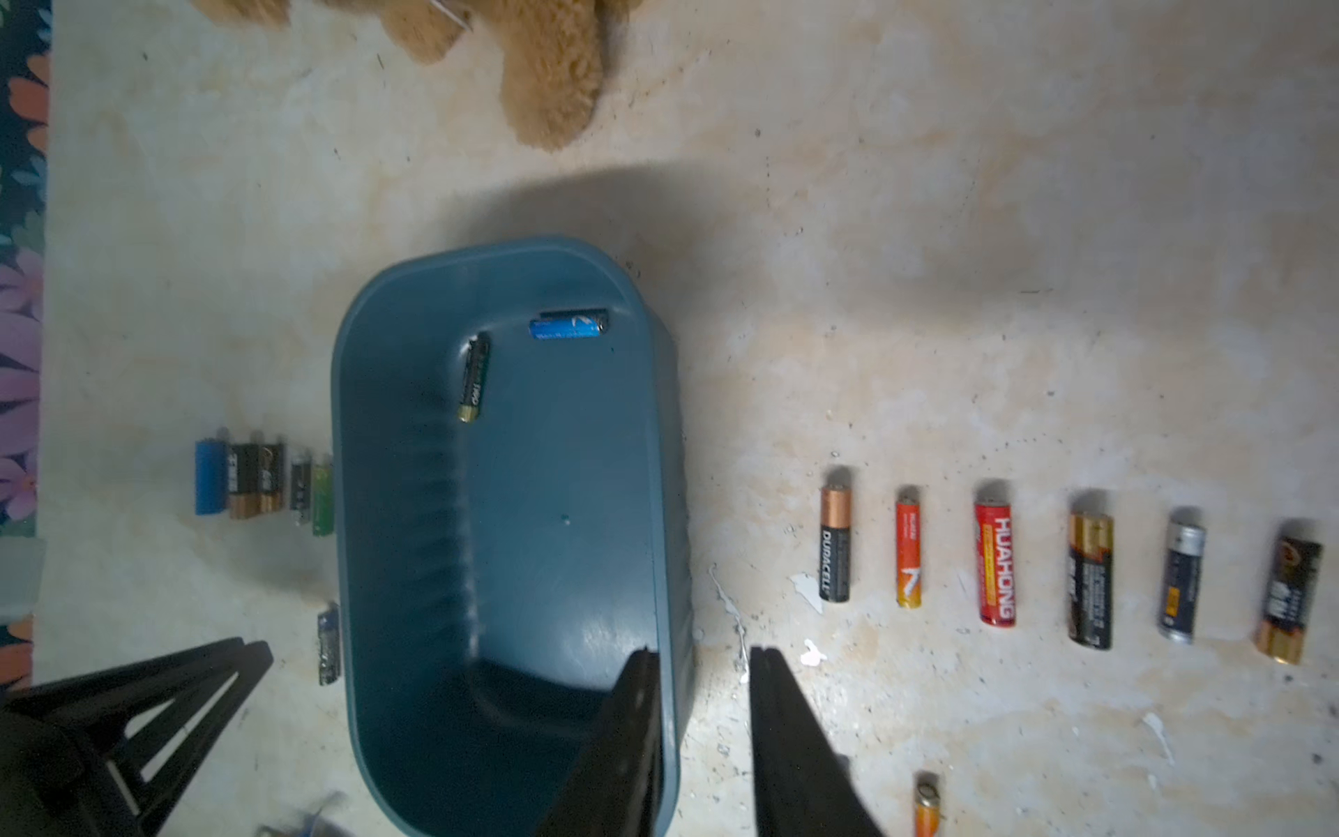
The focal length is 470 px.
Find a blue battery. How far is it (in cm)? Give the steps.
Position in the image: (560, 323)
Opposite edges: (529, 327), (608, 323)
Apparent size = sqrt((608 - 529)**2 + (327 - 323)**2) = 79 px
Actual size ~ 4.4 cm
Distance = focal length * actual size / apparent size = 470 * 4.4 / 79 = 26.2 cm
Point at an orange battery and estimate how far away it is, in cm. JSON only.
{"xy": [909, 503], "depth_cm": 20.5}
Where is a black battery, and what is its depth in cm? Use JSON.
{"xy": [1090, 527], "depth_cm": 18.5}
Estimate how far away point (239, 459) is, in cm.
31.4
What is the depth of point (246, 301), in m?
0.33
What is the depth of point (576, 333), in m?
0.24
